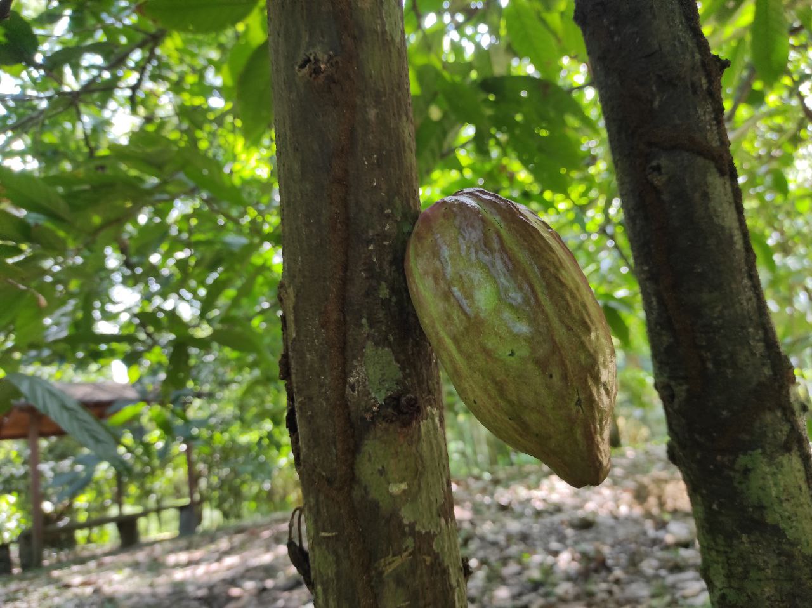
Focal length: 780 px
Quick one: depth of the green leaf @ (255, 94)? -> 1.103 metres
Guess how far pixel (537, 334) is from the lens. -> 0.736 metres
Estimate how far from the lens pixel (375, 294) is. -> 0.769 metres
